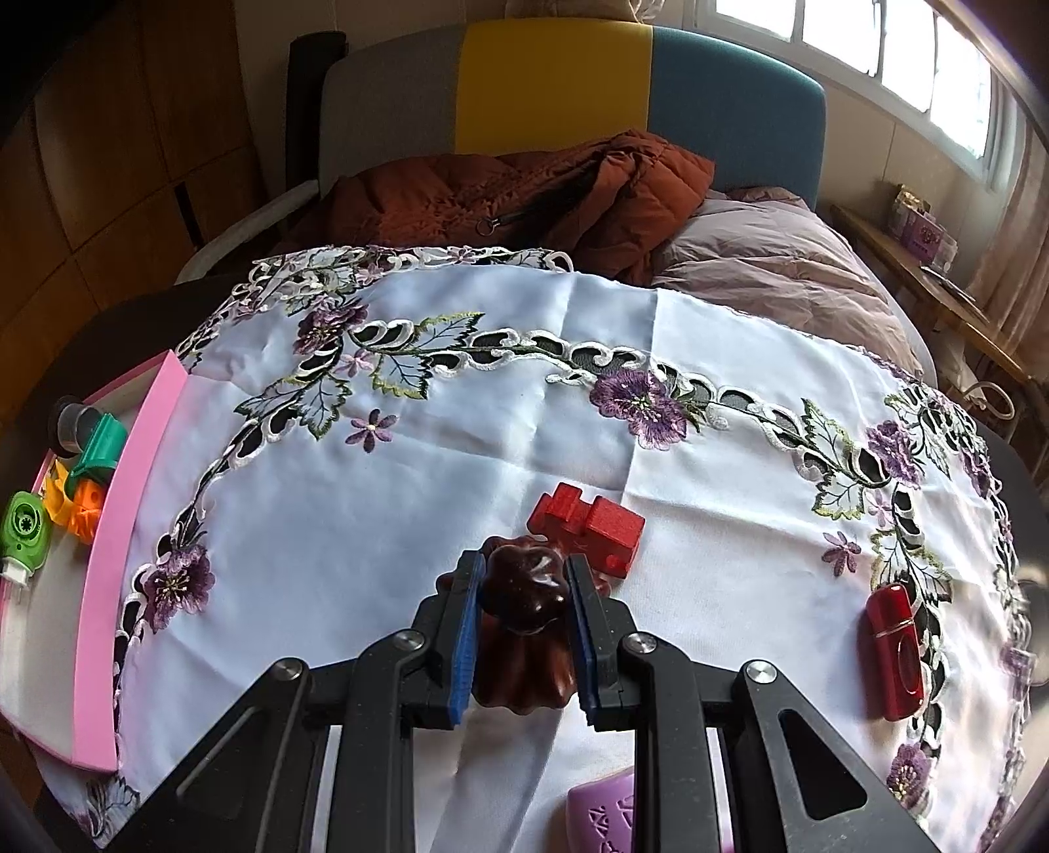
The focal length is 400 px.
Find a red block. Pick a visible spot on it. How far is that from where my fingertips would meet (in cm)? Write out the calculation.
Where the fingertips would meet: at (525, 570), depth ~ 12.9 cm
Red block: at (602, 531), depth ~ 14.4 cm
Ahead = object depth - fingertip depth = 14.4 - 12.9 = 1.5 cm
Right of the fingertips ~ 2.8 cm
Down from the fingertips ~ -1.0 cm
Straight-line distance = sqrt(ahead**2 + right**2 + down**2) = sqrt(1.5**2 + 2.8**2 + (-1.0)**2) = 3.3 cm
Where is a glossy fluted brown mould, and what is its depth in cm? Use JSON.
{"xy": [522, 670], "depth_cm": 11.1}
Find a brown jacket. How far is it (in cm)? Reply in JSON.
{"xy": [602, 203], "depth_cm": 42.3}
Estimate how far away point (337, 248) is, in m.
0.33
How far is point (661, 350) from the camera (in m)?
0.25
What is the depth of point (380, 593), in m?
0.15
